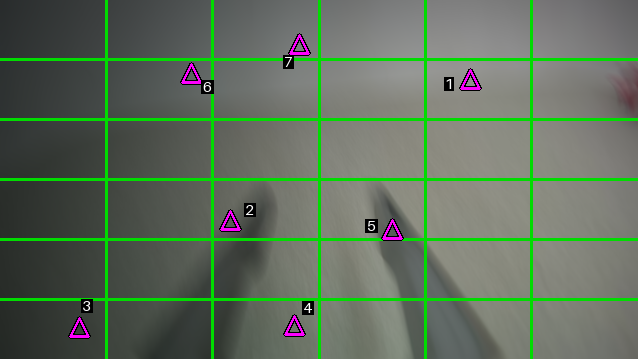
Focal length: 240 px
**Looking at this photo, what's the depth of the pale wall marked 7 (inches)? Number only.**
19.0

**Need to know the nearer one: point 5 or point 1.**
point 5

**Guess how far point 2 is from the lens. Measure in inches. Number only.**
7.0

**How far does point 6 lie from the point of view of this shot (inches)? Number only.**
18.8

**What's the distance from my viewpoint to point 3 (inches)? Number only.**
5.1

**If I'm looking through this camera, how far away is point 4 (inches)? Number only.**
5.1

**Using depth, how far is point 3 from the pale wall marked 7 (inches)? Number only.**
20.6

